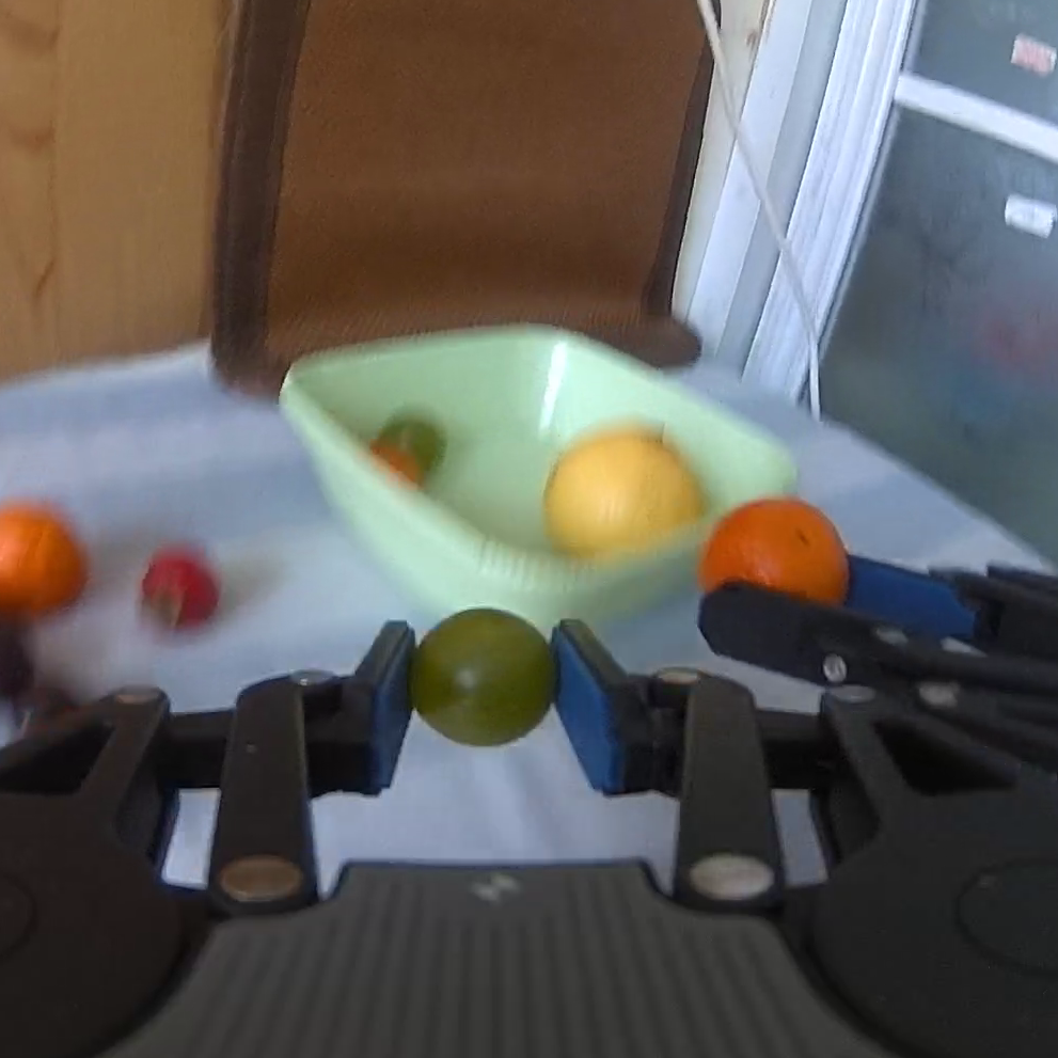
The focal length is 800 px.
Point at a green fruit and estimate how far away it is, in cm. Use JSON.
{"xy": [484, 678], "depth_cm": 14.0}
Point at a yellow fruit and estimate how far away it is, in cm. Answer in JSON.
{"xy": [620, 489], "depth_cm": 29.0}
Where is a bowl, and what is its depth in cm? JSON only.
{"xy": [514, 398], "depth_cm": 41.1}
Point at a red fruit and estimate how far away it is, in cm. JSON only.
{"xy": [182, 590], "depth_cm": 24.3}
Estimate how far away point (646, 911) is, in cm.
5.4
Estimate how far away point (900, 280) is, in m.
0.561
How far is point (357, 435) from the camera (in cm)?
35.6
